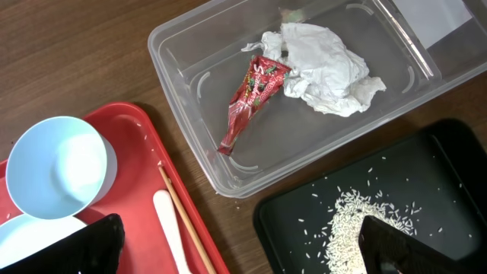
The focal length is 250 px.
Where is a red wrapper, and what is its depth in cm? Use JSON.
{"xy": [251, 96], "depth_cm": 31.5}
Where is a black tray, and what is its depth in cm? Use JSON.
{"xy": [456, 152], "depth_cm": 30.5}
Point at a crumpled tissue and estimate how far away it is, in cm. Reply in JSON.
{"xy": [323, 65], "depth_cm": 27.4}
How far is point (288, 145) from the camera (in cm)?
32.1
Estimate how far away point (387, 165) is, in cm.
31.1
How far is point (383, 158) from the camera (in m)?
0.313
